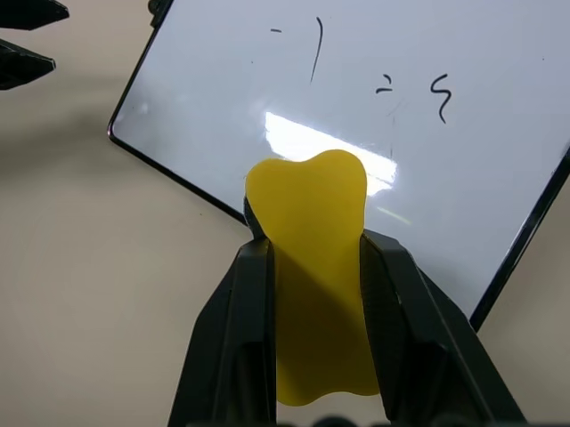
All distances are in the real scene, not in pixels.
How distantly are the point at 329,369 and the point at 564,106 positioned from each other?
0.16m

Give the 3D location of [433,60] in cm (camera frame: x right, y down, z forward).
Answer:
(8.1, -8.1, 18.4)

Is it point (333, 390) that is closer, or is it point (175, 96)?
point (333, 390)

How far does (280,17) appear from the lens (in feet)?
0.74

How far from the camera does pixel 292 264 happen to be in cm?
9.3

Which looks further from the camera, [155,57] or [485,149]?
[155,57]

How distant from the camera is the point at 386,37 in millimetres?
195

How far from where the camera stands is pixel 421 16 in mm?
189

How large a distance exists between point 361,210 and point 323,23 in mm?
162

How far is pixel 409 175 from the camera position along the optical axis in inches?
7.13

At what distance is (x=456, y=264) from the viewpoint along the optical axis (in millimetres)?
166

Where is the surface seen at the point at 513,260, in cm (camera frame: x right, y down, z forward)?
(10.6, 2.2, 15.7)

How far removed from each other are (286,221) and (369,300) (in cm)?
2.9

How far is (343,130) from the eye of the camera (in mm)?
198

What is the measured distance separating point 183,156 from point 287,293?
0.579 ft

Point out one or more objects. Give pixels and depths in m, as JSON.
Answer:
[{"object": "eraser", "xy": [312, 259], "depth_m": 0.093}, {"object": "squiggle", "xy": [447, 92], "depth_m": 0.179}]

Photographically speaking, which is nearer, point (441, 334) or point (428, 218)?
point (441, 334)

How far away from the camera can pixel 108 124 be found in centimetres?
27.9
